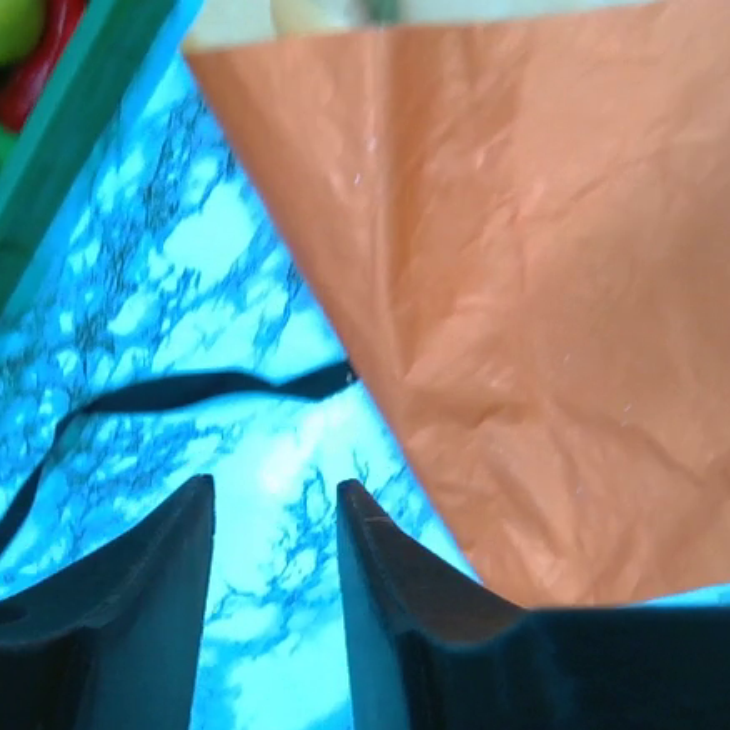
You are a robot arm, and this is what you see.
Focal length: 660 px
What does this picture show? A dark two-fingered gripper is above a blue marbled surface with a large creased orange sheet, a black strip and part of a green-edged container holding red and green items.
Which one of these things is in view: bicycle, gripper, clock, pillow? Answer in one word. Gripper
am i left of the orange paper at 564,300
Reply YES or NO. YES
Relative to the gripper, how far over to the left or right is the green tray at 15,252? Use centimeters. No need to be exact. For the green tray at 15,252: 16 cm to the left.
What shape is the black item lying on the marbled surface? A long, thin, wavy strip
